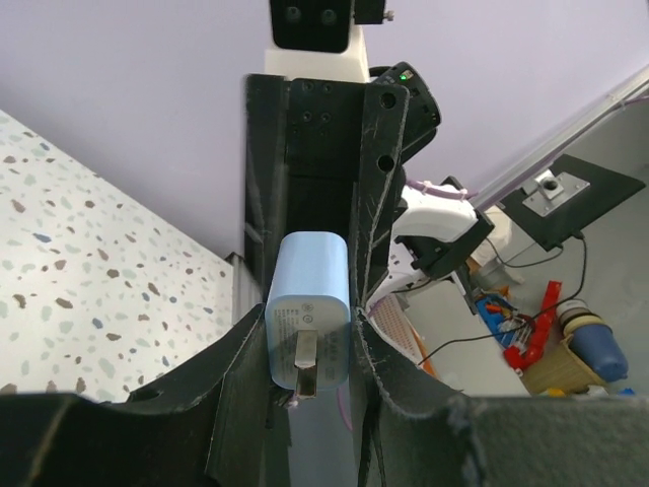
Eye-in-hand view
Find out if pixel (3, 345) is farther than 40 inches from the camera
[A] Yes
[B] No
B
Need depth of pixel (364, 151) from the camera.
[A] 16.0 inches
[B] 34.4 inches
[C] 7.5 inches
C
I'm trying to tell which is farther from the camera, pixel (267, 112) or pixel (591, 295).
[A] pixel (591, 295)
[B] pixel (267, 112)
A
